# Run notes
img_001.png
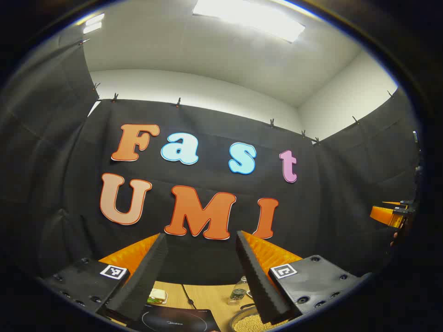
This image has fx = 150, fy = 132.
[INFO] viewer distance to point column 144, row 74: 6.3ft
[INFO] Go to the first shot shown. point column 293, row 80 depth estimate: 6.3ft
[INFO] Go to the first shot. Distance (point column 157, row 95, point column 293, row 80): 7.7ft
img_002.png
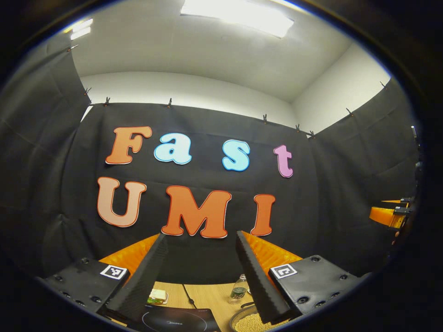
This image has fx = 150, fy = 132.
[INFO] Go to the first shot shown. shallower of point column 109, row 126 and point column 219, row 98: point column 109, row 126
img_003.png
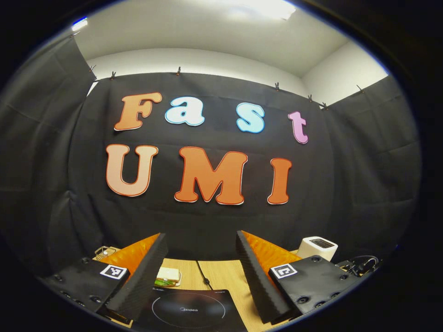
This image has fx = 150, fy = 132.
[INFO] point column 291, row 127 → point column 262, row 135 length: 0.9ft
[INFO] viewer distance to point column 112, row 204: 1.9ft
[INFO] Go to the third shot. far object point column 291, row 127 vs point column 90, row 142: point column 291, row 127
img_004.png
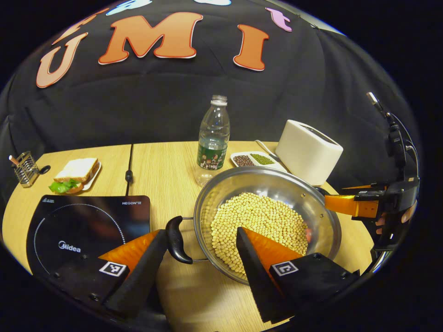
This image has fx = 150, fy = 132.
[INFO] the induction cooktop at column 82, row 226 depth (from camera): 0.4ft
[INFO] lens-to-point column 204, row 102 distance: 1.6ft
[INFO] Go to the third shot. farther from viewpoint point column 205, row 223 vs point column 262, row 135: point column 262, row 135
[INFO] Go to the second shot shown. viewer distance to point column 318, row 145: 3.5ft
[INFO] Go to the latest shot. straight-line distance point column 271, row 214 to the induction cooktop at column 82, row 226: 1.2ft
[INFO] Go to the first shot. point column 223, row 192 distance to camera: 2.5ft
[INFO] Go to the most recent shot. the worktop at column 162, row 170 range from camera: 1.2ft
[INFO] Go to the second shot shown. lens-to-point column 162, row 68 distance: 6.5ft
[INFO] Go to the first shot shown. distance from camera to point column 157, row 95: 6.2ft
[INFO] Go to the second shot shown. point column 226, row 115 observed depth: 3.6ft
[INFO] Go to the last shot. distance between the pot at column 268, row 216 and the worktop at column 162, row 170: 1.0ft
